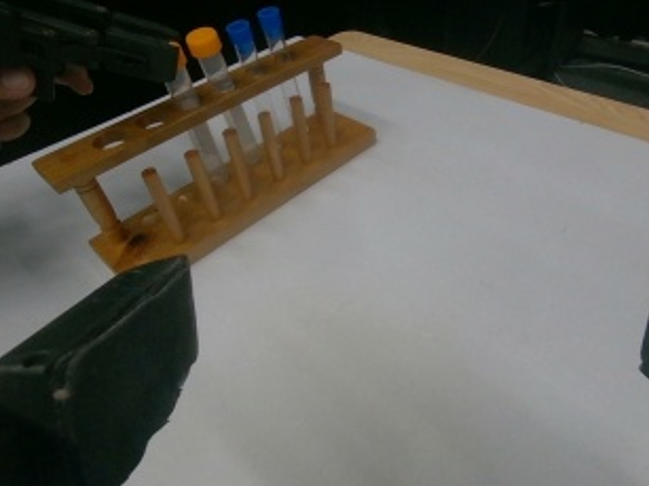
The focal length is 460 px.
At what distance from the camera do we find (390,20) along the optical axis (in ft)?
5.317

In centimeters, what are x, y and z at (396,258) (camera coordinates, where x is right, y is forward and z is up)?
(5.0, 31.5, -1.1)

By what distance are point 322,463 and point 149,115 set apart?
9.94 inches

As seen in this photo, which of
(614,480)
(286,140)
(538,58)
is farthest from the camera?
(538,58)

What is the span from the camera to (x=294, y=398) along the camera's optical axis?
0.825ft

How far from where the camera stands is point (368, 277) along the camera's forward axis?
1.005 ft

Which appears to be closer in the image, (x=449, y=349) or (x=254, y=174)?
(x=449, y=349)

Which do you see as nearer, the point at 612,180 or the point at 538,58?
the point at 612,180

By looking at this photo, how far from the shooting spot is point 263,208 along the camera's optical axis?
1.185 feet

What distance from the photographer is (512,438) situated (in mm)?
217

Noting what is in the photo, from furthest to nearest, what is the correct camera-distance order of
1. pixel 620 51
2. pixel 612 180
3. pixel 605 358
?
pixel 620 51 > pixel 612 180 > pixel 605 358

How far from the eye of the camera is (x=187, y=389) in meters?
0.265

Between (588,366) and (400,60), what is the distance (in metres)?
0.468

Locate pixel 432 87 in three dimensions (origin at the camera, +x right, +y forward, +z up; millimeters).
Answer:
(117, 490, 169)

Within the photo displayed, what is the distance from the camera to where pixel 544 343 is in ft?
0.824

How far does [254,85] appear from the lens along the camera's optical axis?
1.130 feet

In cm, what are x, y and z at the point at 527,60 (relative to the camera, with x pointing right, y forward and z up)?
(71.8, 156.2, 64.9)

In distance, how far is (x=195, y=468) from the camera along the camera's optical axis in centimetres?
23.3

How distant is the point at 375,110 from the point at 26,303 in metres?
0.337

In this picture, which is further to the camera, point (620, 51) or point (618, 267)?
point (620, 51)

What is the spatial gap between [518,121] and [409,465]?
335 millimetres

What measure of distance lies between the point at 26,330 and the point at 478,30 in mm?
1559

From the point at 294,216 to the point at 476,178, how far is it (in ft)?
0.495
